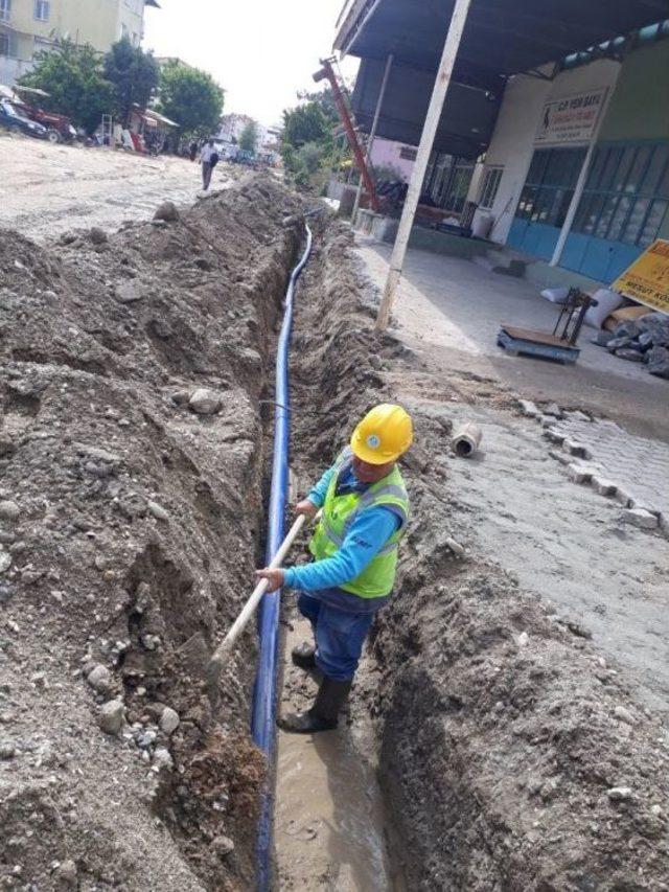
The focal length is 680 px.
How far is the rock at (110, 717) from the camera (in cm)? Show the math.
Edge pixels: (112, 699), (112, 735)
True size ≈ 12.9 cm
Size in pixels = 735 - 699 = 36 px
Distance = focal length · true size / size in pixels = 680 · 12.9 / 36 = 243.7 cm
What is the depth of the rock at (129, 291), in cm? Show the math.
Edge pixels: (114, 292), (145, 292)
True size ≈ 28.0 cm
Size in pixels = 145 - 114 = 31 px
Distance = focal length · true size / size in pixels = 680 · 28.0 / 31 = 614.2 cm
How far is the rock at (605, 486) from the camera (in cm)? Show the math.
Edge pixels: (591, 480), (616, 493)
True size ≈ 23.2 cm
Size in pixels = √((616 - 591)² + (493 - 480)²) = 28 px
Distance = focal length · true size / size in pixels = 680 · 23.2 / 28 = 563.4 cm
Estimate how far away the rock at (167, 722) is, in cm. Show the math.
Edge pixels: (168, 707), (168, 735)
True size ≈ 11.1 cm
Size in pixels = 735 - 707 = 28 px
Distance = focal length · true size / size in pixels = 680 · 11.1 / 28 = 269.6 cm
